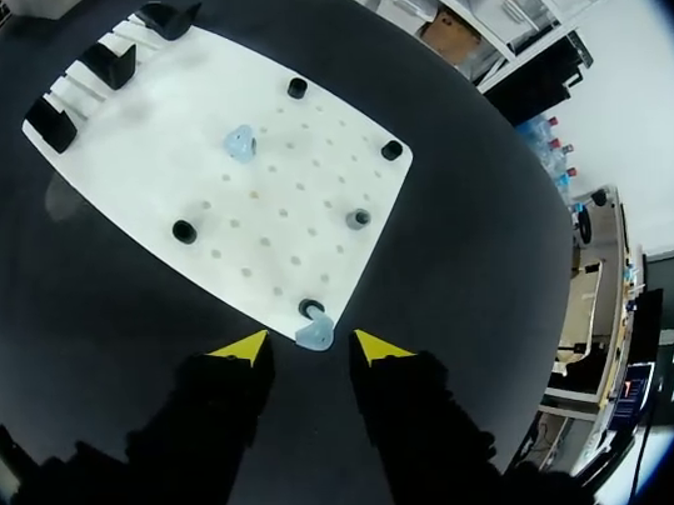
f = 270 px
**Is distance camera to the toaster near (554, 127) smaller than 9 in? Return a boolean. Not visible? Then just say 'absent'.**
absent

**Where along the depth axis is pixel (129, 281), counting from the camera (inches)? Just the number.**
4.6

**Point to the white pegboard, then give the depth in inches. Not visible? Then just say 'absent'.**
(249, 196), 5.6 in

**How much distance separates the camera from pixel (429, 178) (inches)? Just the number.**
7.9

